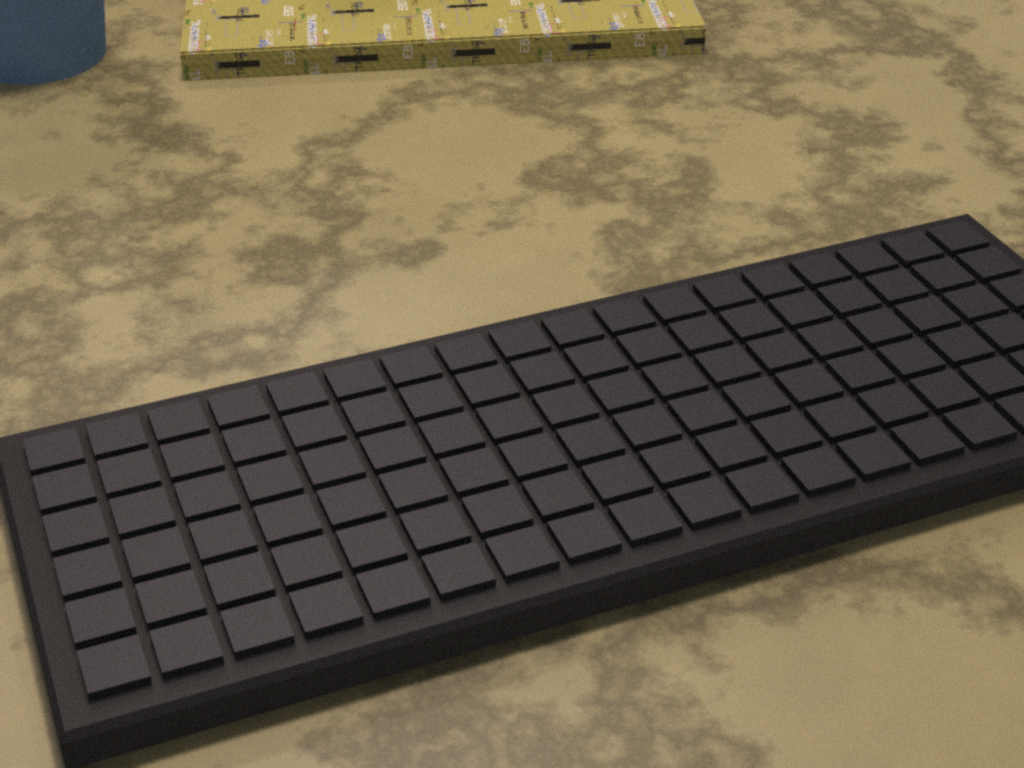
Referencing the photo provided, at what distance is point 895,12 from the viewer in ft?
2.559

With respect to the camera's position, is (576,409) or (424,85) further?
(424,85)

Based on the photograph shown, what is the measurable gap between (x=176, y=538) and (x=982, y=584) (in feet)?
0.755

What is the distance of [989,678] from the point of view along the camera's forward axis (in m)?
0.435

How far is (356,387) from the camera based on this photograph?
0.512 metres

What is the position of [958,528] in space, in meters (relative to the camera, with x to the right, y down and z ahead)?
(0.133, 0.043, 0.483)

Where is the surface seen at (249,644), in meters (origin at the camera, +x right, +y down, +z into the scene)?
(-0.069, 0.068, 0.422)

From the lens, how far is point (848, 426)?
0.495 metres

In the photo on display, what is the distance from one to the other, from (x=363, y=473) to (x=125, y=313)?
0.144m

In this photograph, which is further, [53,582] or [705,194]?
[705,194]

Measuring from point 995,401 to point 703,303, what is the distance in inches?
4.09

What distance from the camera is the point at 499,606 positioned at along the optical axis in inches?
17.22

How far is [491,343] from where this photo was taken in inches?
21.10

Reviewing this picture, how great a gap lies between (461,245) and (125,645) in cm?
23.9

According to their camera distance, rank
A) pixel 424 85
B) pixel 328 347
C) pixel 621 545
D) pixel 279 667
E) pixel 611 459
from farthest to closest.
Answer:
pixel 424 85 → pixel 328 347 → pixel 611 459 → pixel 621 545 → pixel 279 667

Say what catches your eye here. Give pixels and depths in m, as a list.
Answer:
- keyboard [506, 479]: 0.476 m

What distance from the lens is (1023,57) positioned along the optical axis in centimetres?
74.0

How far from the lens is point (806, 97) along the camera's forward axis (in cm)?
70.8
